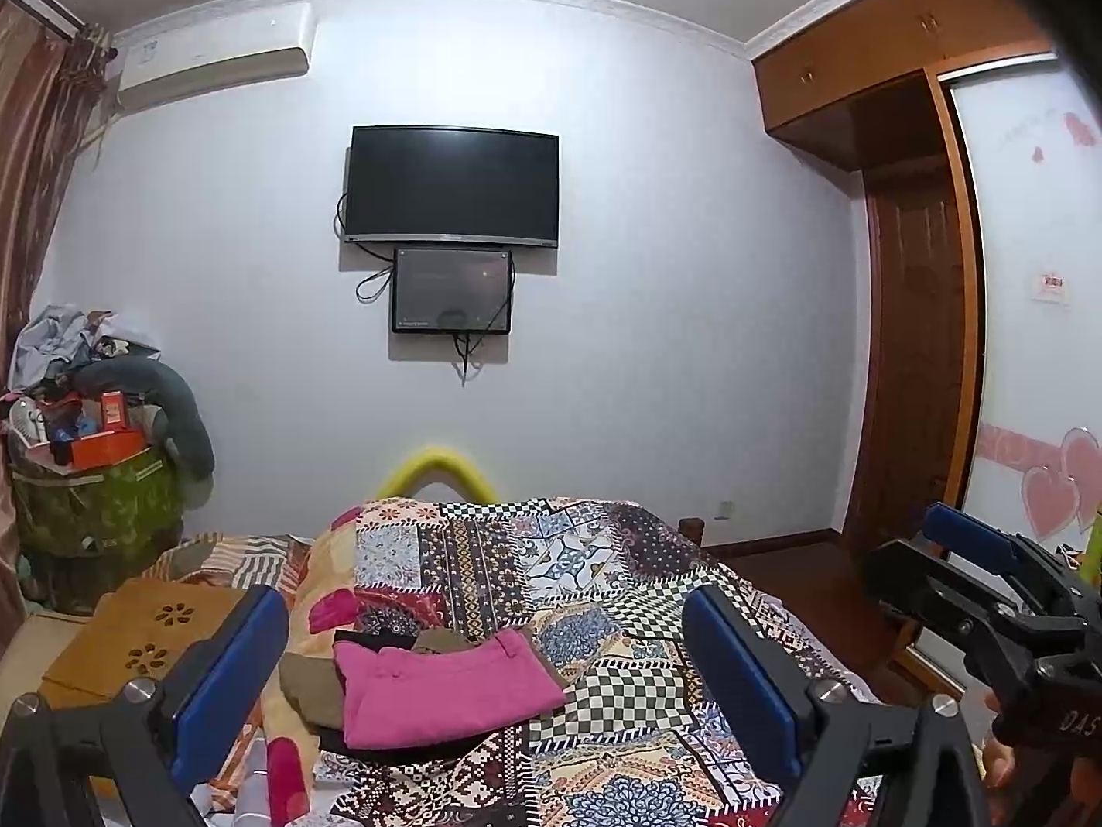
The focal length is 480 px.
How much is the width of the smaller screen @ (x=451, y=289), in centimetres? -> 38 cm
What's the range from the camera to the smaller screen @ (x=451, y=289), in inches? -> 59 in
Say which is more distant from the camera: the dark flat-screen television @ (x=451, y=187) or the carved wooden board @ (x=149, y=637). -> the dark flat-screen television
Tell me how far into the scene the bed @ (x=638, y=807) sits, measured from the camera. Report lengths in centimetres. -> 31 cm
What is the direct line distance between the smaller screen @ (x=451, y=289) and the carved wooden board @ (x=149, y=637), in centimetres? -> 131 cm
